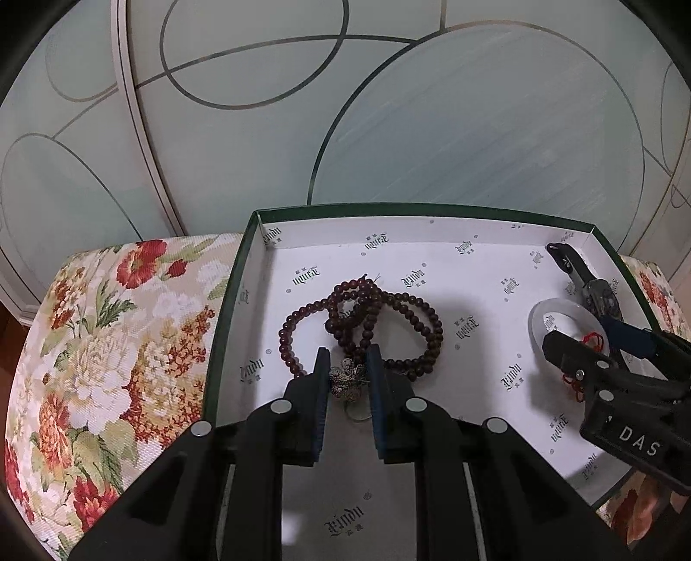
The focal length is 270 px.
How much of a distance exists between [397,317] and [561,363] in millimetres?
100

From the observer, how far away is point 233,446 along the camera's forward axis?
0.214ft

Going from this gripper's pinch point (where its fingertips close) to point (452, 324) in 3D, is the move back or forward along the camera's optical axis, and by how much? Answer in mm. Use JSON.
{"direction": "forward", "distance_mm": 19}

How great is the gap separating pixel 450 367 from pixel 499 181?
18.8cm

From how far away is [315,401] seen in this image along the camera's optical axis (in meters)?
0.084

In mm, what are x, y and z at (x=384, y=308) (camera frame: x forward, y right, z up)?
(154, 21, -11)

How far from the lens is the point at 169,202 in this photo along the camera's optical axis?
21.6 cm

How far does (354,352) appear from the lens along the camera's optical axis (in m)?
0.131

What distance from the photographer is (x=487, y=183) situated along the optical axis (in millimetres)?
212

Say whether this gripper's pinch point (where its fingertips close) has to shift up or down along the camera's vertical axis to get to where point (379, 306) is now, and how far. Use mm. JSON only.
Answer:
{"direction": "up", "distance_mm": 26}

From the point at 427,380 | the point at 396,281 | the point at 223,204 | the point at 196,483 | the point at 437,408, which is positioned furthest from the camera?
the point at 223,204

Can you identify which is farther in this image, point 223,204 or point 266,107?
point 223,204

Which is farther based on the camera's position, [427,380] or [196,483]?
[427,380]

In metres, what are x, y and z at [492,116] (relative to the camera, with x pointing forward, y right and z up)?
(0.160, 0.119, 0.144)

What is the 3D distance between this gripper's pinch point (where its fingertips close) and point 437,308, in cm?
6.5

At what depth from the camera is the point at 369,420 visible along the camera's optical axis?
0.377 feet

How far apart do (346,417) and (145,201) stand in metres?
0.283

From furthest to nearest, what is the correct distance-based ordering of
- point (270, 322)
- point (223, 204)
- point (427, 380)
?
point (223, 204) → point (270, 322) → point (427, 380)

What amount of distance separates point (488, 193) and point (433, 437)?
0.236 metres

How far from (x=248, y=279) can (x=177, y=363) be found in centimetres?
6.9

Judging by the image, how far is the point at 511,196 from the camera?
220 mm

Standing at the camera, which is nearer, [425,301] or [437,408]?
[437,408]

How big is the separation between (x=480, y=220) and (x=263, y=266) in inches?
6.42

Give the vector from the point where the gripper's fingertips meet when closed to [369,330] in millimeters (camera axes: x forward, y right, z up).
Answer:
(5, 11, 13)

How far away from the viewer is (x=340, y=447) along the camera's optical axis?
10.6 centimetres

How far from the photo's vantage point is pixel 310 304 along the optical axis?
0.153m

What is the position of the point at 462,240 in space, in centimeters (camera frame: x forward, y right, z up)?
(19.3, 9.0, 3.9)
